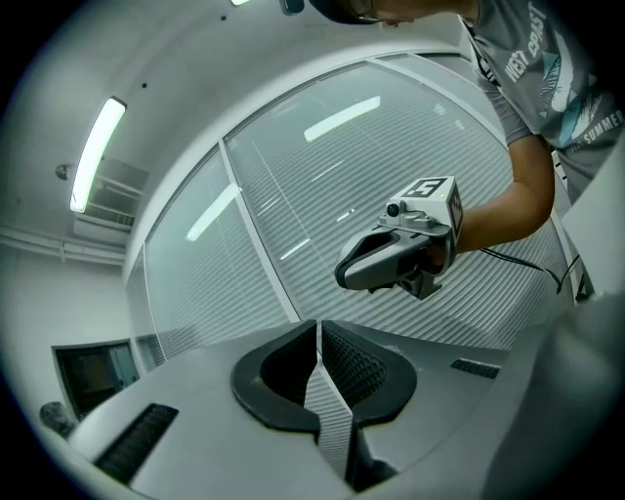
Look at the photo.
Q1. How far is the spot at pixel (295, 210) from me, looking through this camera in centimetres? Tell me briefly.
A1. Looks like 54.3 centimeters.

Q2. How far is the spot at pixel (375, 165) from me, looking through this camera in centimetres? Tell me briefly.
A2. Looks like 47.9 centimeters.

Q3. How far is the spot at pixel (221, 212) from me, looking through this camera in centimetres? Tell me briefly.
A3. Looks like 65.8 centimeters.

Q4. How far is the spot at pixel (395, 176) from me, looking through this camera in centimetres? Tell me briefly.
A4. Looks like 45.3 centimeters.

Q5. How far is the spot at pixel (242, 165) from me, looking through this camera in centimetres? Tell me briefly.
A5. Looks like 66.9 centimeters.

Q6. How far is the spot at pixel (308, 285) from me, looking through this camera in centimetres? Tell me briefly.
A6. Looks like 48.9 centimeters.

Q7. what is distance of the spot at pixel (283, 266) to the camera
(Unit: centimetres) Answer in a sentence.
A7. That's 52.3 centimeters.

